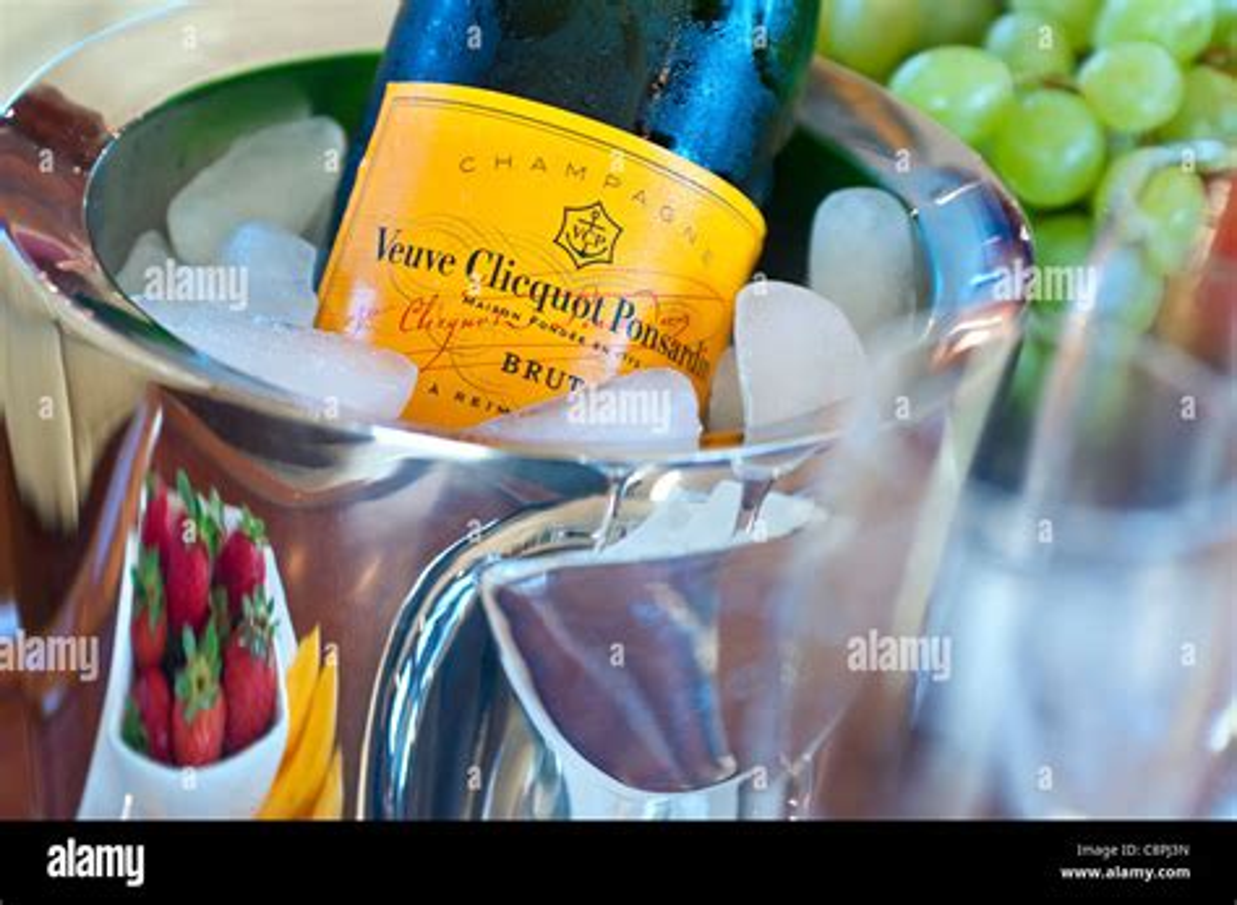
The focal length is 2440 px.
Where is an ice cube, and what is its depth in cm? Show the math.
Location: (296, 358)
Edges: (147, 311), (411, 395)
Span in pixels = sqrt((411 - 147)^2 + (395 - 311)^2) = 277 px
Real span ≈ 5.0 cm
Depth = focal length * real span / span in pixels = 2440 * 5.0 / 277 = 44.0 cm
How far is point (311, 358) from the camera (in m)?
0.44
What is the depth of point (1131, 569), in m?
0.58
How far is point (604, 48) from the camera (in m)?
0.51
